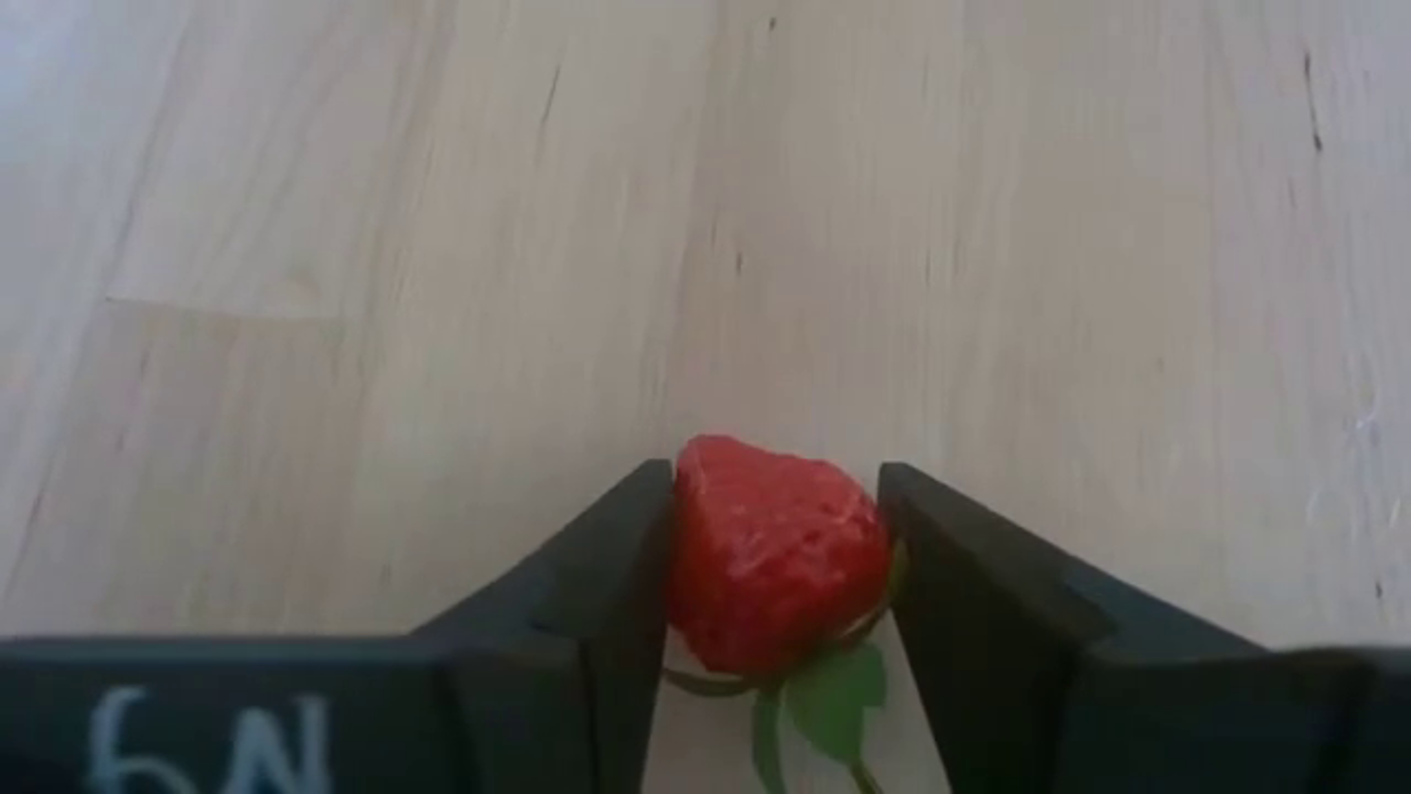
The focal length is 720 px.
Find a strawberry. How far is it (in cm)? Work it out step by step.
Location: (781, 563)
Edges: (773, 677), (786, 454)
Apparent size = √((786 - 773)² + (677 - 454)²) = 223 px
Actual size ≈ 3.1 cm
Distance from the camera = focal length · actual size / apparent size = 720 · 3.1 / 223 = 10.0 cm
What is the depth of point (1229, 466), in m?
0.123
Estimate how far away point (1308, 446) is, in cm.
12.5
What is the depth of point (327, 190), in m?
0.126
